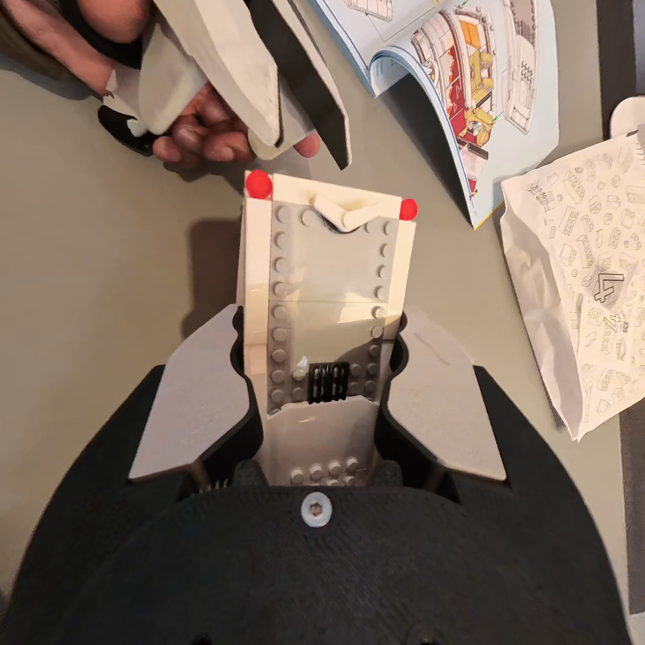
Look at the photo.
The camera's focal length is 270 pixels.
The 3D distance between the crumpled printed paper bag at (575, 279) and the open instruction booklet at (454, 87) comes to 20.3 cm.
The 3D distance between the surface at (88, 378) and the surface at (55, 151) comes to 15.7 cm.
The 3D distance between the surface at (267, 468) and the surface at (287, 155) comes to 21.8 cm.
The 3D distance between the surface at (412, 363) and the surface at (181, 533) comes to 7.2 cm.
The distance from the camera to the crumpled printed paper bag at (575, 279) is 25.6 cm.
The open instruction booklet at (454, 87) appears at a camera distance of 19.4 cm.
